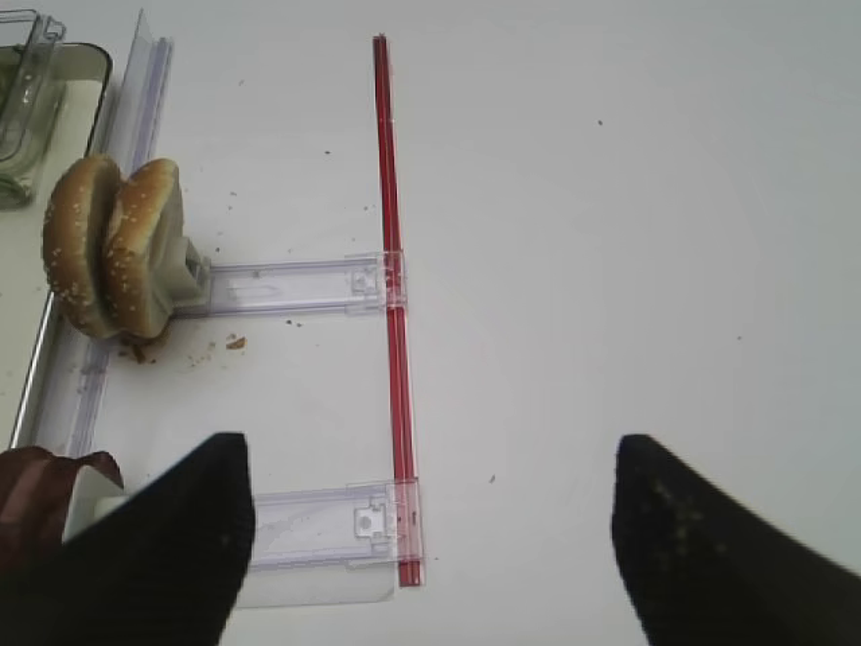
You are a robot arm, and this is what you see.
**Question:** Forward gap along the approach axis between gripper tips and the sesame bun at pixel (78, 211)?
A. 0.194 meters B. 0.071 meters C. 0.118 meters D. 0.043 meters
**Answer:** A.

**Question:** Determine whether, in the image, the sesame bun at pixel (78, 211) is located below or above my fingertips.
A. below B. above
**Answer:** B.

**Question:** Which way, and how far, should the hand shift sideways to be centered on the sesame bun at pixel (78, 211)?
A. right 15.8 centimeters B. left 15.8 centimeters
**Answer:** B.

